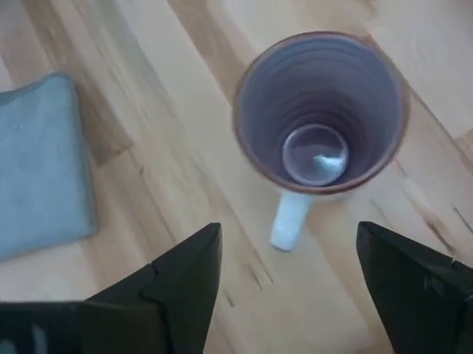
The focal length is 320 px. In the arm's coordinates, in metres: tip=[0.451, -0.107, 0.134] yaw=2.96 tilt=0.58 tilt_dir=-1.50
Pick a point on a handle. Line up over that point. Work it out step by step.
Handle: at (296, 203)
Spot straight below the gripper: (302, 239)
Gap right in the picture ~ 0.000 m
Gap up in the picture ~ 0.017 m
Picture right, in the arm's axes = (cos(yaw), sin(yaw)) = (cos(2.96), sin(2.96)) = (-0.984, 0.181)
Picture up, in the arm's axes = (-sin(yaw), cos(yaw)) = (-0.181, -0.984)
Move = gap right * picture right + gap up * picture up = 0.000 * (-0.984, 0.181) + 0.017 * (-0.181, -0.984) = (-0.003, -0.017) m
New position = tip + move = (0.451, -0.107) + (-0.003, -0.017) = (0.448, -0.124) m
Distance to move = sqrt((-0.003)**2 + (-0.017)**2) = 0.017 m
Lined up before moving (within 0.02 m)? 0.017 < 0.02, so yes
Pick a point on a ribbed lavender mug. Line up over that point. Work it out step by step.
Ribbed lavender mug: at (320, 113)
Spot straight below the gripper: (302, 239)
Gap right in the picture ~ 0.017 m
Gap up in the picture ~ 0.091 m
Picture right, in the arm's axes = (cos(yaw), sin(yaw)) = (cos(2.96), sin(2.96)) = (-0.984, 0.181)
Picture up, in the arm's axes = (-sin(yaw), cos(yaw)) = (-0.181, -0.984)
Move = gap right * picture right + gap up * picture up = 0.017 * (-0.984, 0.181) + 0.091 * (-0.181, -0.984) = (-0.033, -0.086) m
New position = tip + move = (0.451, -0.107) + (-0.033, -0.086) = (0.418, -0.193) m
Distance to move = sqrt((-0.033)**2 + (-0.086)**2) = 0.092 m
Lined up before moving (within 0.02 m)? 0.092 >= 0.02, so no
